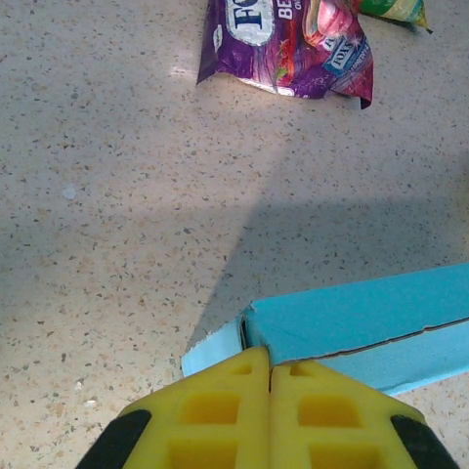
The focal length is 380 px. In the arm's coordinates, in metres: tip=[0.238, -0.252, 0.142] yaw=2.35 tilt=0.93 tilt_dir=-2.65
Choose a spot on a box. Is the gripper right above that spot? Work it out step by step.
Box: at (406, 331)
Spot straight below the gripper: (185, 384)
Error right in the image ≈ 0.045 m
Error up in the image ≈ 0.013 m
Image right, in the arm's axes = (cos(yaw), sin(yaw)) = (cos(2.35), sin(2.35)) = (-0.703, 0.711)
Image up, in the arm's axes = (-sin(yaw), cos(yaw)) = (-0.711, -0.703)
Move = error right · image right + error up · image up = 0.045 · (-0.703, 0.711) + 0.013 · (-0.711, -0.703) = (-0.041, 0.023) m
Goal = tip + move = (0.238, -0.252) + (-0.041, 0.023) = (0.197, -0.229) m
Distance to move = √((-0.041)² + 0.023²) = 0.047 m
Lined up (within 0.02 m)? 0.047 ≥ 0.02, so no
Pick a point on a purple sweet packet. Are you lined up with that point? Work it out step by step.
Purple sweet packet: at (289, 48)
Spot straight below the gripper: (185, 384)
Error right in the image ≈ 0.052 m
Error up in the image ≈ 0.239 m
Image right, in the arm's axes = (cos(yaw), sin(yaw)) = (cos(2.35), sin(2.35)) = (-0.703, 0.711)
Image up, in the arm's axes = (-sin(yaw), cos(yaw)) = (-0.711, -0.703)
Move = error right · image right + error up · image up = 0.052 · (-0.703, 0.711) + 0.239 · (-0.711, -0.703) = (-0.206, -0.131) m
Goal = tip + move = (0.238, -0.252) + (-0.206, -0.131) = (0.032, -0.383) m
Distance to move = √((-0.206)² + (-0.131)²) = 0.244 m
Lined up (within 0.02 m)? 0.244 ≥ 0.02, so no
